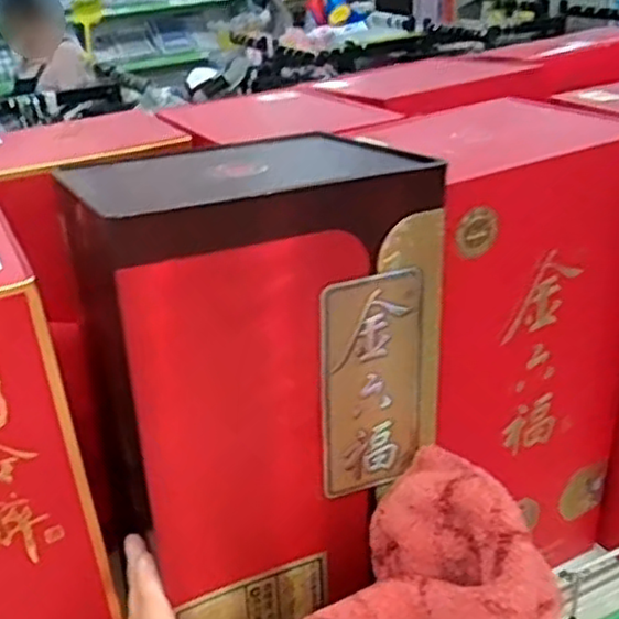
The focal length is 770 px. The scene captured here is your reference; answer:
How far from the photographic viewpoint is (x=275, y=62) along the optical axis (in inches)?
98.68

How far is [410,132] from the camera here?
482mm

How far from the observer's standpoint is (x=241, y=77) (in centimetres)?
263.2

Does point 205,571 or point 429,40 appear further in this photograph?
point 429,40

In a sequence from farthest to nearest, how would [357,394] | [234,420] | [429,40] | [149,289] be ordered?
[429,40], [357,394], [234,420], [149,289]

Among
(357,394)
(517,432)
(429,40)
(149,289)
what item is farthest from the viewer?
(429,40)

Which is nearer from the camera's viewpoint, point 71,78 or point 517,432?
point 517,432

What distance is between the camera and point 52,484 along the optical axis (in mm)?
336

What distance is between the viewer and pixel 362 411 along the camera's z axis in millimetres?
370

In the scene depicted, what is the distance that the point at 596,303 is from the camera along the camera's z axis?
0.457m

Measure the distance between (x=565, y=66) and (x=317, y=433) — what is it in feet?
1.380

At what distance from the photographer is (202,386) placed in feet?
1.036

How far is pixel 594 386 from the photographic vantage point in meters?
0.496

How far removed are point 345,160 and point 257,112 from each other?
19.7 cm

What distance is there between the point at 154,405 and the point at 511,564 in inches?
6.40

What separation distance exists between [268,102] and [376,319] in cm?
28.3

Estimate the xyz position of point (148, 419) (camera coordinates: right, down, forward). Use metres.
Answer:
(-0.067, 0.046, 0.314)

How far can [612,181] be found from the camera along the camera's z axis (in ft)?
1.408

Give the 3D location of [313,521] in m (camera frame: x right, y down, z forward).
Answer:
(0.002, 0.106, 0.378)

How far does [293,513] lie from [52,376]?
13.4cm

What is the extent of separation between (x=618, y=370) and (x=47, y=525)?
1.178ft

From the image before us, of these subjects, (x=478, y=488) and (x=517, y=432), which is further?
(x=517, y=432)

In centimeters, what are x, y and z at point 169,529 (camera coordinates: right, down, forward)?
(-6.3, 9.9, 33.5)
